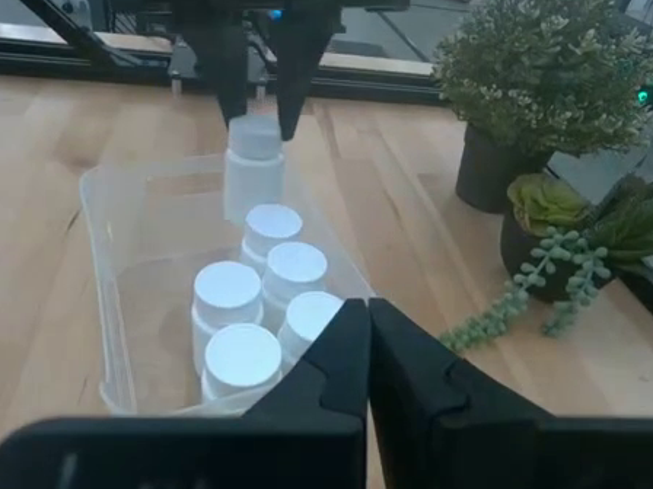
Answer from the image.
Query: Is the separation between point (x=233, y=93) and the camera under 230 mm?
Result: No.
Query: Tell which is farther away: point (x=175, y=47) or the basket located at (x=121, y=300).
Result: point (x=175, y=47)
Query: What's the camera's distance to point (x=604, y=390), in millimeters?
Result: 330
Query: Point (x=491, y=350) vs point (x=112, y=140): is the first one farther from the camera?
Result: No.
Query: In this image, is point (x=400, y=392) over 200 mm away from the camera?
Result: No.
